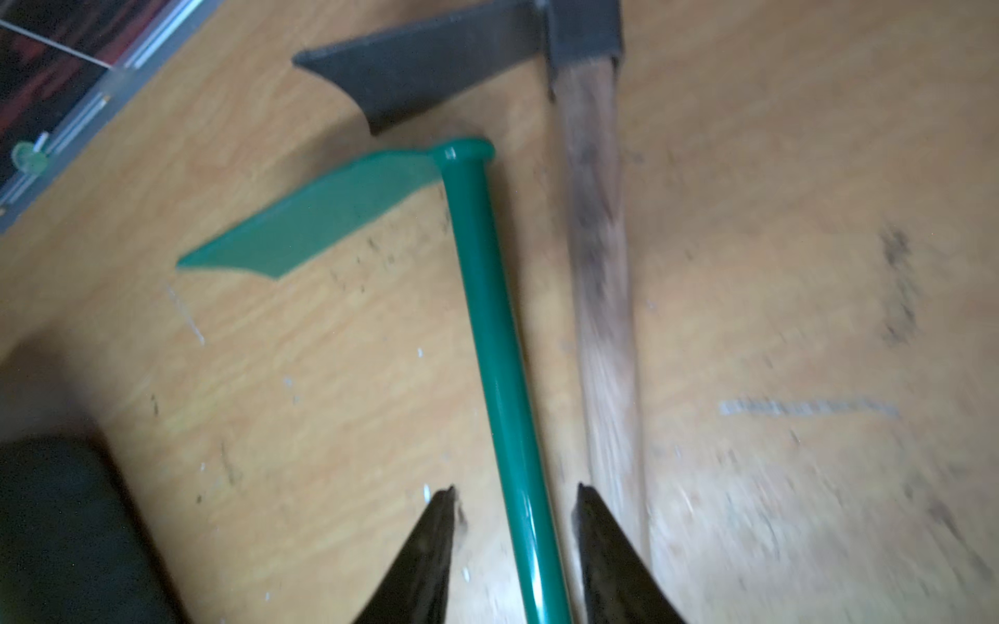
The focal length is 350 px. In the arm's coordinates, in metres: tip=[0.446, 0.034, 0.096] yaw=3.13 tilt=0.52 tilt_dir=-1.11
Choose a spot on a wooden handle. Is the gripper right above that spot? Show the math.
Wooden handle: pixel (584, 83)
Going straight down, the gripper lands at: (549, 417)
Gap right in the image ~ 0.017 m
Gap up in the image ~ 0.135 m
Image right, in the arm's axes = (cos(yaw), sin(yaw)) = (cos(3.13), sin(3.13)) = (-1.000, 0.012)
Image up, in the arm's axes = (-sin(yaw), cos(yaw)) = (-0.012, -1.000)
Move = gap right * image right + gap up * image up = 0.017 * (-1.000, 0.012) + 0.135 * (-0.012, -1.000) = (-0.019, -0.135) m
Target = tip + move = (0.446, 0.034) + (-0.019, -0.135) = (0.427, -0.101) m
Length of the move = sqrt((-0.019)**2 + (-0.135)**2) = 0.136 m
Lined up (within 0.02 m)? 0.136 >= 0.02, so no
